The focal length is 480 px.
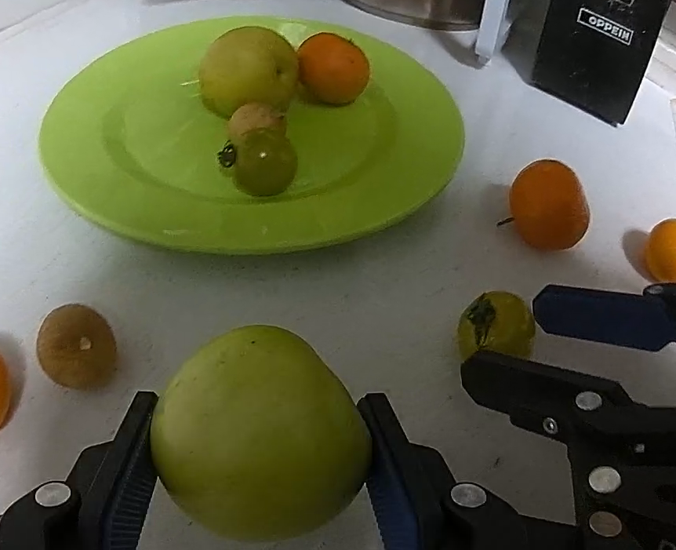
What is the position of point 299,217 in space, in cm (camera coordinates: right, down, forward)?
(-1.5, -2.2, 18.6)

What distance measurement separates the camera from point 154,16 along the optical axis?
0.348 metres

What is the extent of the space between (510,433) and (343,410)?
3.61 inches

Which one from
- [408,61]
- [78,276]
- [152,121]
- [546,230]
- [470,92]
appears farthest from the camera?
[470,92]

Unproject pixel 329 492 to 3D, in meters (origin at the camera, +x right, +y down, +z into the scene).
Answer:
(-0.001, 0.042, 0.087)

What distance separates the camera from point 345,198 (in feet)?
0.652

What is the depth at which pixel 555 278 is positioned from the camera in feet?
0.671

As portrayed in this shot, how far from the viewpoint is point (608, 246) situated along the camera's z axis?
0.734 feet

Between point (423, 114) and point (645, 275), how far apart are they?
0.147m

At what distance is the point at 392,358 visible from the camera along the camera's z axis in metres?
0.170

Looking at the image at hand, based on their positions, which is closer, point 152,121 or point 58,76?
point 152,121

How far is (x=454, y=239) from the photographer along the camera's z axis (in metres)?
0.211

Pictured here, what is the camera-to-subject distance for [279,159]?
194 millimetres

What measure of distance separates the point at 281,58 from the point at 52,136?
0.121 m

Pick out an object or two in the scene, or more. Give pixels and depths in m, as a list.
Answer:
- flat lime-green plate [125,212]: 0.175 m
- large round green apple [262,431]: 0.084 m

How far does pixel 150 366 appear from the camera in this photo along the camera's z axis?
155 millimetres

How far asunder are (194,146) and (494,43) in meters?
0.223
